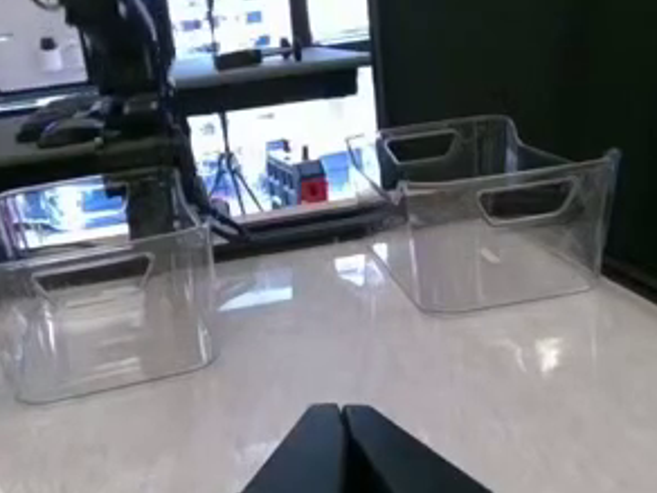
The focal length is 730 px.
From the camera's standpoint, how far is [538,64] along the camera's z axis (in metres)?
0.738

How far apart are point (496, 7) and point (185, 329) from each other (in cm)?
50.3

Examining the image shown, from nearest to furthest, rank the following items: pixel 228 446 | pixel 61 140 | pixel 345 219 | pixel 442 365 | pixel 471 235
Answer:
pixel 228 446, pixel 442 365, pixel 471 235, pixel 345 219, pixel 61 140

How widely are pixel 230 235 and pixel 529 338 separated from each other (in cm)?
35.0

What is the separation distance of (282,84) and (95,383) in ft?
3.360

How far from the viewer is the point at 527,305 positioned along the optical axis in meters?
0.583

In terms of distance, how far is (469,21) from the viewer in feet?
2.779

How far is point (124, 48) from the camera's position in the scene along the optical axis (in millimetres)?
582

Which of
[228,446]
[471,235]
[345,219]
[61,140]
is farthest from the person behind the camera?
[61,140]

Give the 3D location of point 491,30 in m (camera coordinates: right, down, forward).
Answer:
(0.170, -0.226, 0.812)

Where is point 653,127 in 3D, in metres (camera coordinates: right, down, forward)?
(0.255, -0.092, 0.607)

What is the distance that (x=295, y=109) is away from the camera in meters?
1.492

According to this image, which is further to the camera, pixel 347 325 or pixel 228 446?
pixel 347 325

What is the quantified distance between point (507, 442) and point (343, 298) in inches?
9.48

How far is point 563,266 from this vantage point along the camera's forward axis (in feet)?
1.924

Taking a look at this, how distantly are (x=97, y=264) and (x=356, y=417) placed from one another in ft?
1.250

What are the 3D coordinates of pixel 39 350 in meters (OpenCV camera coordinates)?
(-0.191, 0.068, 0.466)

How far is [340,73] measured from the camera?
144.0cm

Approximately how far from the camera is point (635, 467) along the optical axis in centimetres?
37.9

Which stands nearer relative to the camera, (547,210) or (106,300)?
(106,300)

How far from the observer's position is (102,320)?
1.553ft

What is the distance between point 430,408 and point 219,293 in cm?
27.0

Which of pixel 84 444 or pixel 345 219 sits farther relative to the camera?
pixel 345 219
